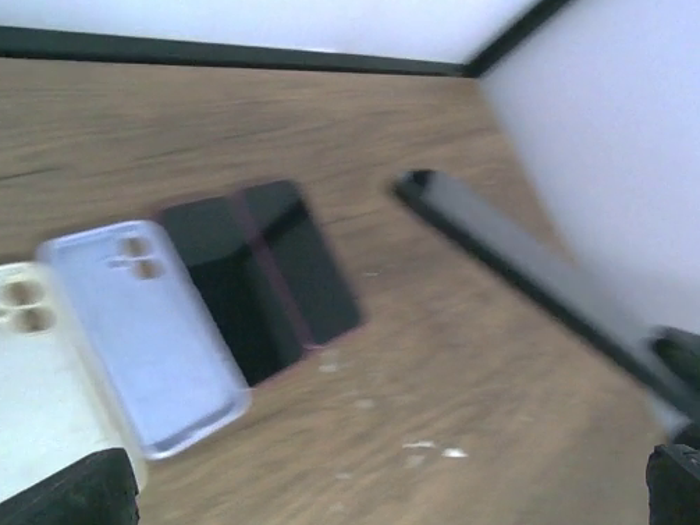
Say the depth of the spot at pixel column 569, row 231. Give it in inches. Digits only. 33.0
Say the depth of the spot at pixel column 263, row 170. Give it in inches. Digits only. 19.4
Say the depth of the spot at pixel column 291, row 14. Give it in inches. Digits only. 22.0
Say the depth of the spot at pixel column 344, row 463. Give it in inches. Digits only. 16.3
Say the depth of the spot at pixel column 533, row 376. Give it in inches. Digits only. 24.0
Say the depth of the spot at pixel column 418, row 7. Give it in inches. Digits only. 25.9
